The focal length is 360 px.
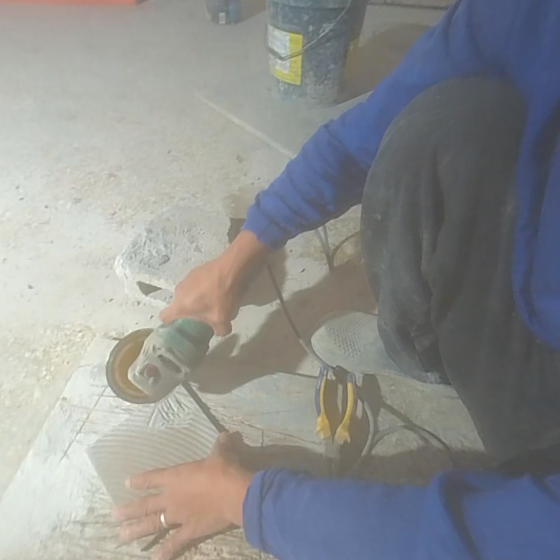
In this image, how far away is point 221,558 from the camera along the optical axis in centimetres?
43.6

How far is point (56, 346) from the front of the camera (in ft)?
2.04

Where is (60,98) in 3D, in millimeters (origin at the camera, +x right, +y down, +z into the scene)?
(-722, -596, 1159)

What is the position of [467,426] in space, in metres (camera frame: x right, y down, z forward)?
(0.291, 0.228, 0.560)

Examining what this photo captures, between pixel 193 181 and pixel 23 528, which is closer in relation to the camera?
pixel 23 528

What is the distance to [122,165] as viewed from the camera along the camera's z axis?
3.183 ft

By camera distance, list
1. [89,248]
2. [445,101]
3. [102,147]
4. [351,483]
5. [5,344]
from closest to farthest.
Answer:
[445,101] → [351,483] → [5,344] → [89,248] → [102,147]

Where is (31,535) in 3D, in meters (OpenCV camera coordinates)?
(-0.302, 0.310, 0.439)

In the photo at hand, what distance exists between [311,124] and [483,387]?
0.99 m

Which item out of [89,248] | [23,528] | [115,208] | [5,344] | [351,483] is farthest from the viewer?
[115,208]

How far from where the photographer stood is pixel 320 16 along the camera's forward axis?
0.94m

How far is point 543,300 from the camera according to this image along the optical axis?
10.65 inches

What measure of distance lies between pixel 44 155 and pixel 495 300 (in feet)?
3.65

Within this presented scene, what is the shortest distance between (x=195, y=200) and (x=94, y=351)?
1.451 feet

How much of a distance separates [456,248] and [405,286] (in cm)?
6.9

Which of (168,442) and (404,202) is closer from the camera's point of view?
(404,202)

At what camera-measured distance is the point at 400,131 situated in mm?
283

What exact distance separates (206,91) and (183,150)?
0.36 meters

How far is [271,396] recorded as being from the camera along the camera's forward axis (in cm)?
55.7

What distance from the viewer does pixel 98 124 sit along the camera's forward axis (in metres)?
1.06

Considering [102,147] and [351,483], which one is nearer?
[351,483]

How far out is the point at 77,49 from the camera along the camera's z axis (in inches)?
57.81

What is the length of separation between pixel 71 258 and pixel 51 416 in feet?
1.15
